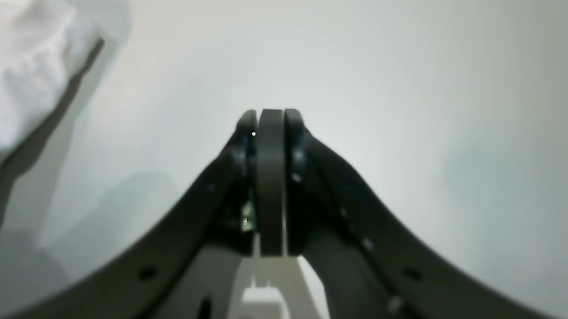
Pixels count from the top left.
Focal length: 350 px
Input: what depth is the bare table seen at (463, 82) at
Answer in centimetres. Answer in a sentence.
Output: It's about 21.4 centimeters away.
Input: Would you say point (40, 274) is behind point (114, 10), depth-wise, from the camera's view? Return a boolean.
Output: false
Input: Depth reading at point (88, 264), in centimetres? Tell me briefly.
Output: About 19.6 centimeters.
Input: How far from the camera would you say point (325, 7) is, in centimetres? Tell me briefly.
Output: Looks like 23.2 centimeters.
